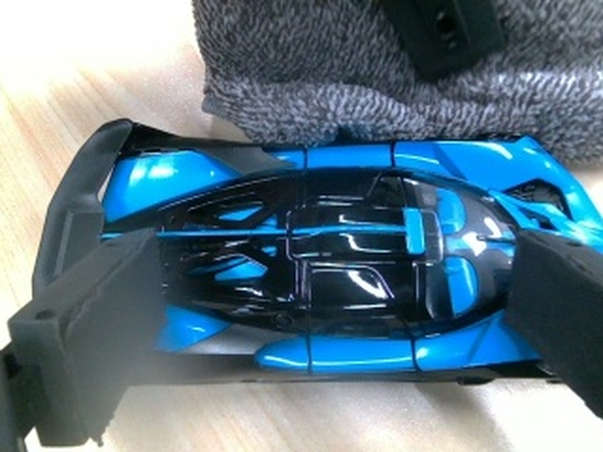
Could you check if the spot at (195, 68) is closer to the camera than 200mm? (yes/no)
Yes.
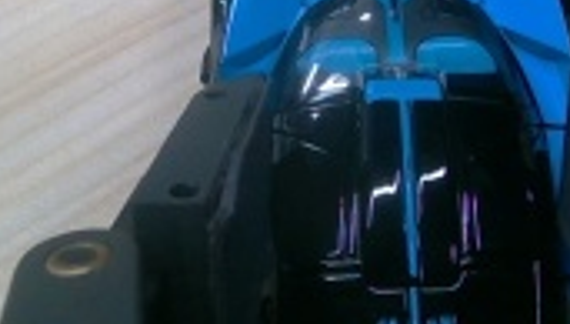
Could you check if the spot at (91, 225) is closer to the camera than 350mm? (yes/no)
Yes.
